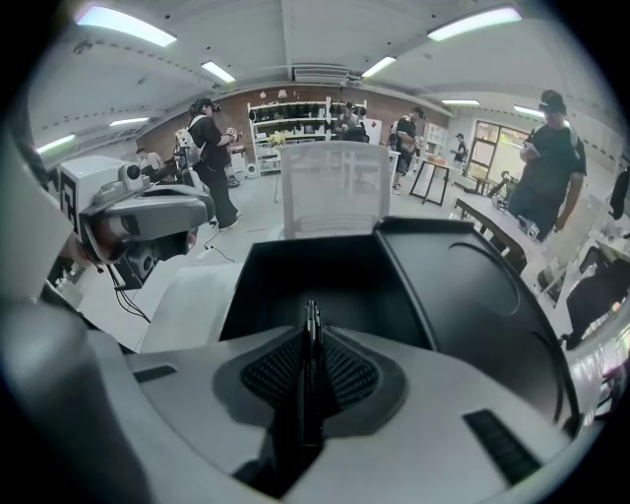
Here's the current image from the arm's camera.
Q: What's the range from the camera to the spot at pixel column 238, row 145 (m)? Round it.
A: 3.1
Q: Tell me how far into the scene the spot at pixel column 229, row 242 sits, measured from the camera. Measure in m. Round it.
A: 1.5
Q: Which one is less deep in the scene, the spot at pixel column 295, row 131 or the spot at pixel column 405, row 188?
A: spot at pixel column 405, row 188
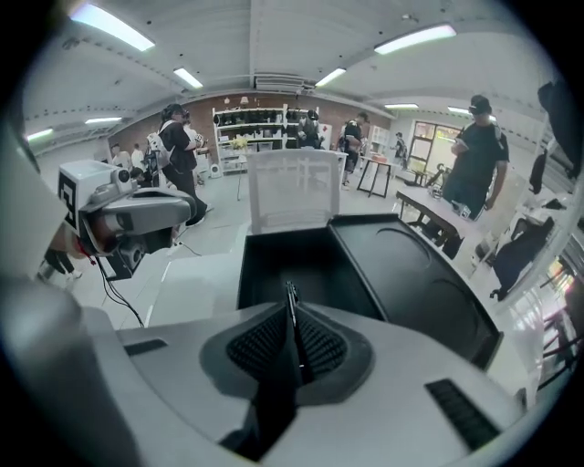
Q: What's the range from the camera to the spot at pixel column 296, row 243 (m)? Round it.
A: 0.2
Q: Tell me how far into the scene the spot at pixel column 379, row 217 sits, measured from the camera. Measure in m. Round it.
A: 0.2
Q: Which one is less deep in the scene, the spot at pixel column 380, row 191 or the spot at pixel column 251, row 353?
A: spot at pixel column 251, row 353
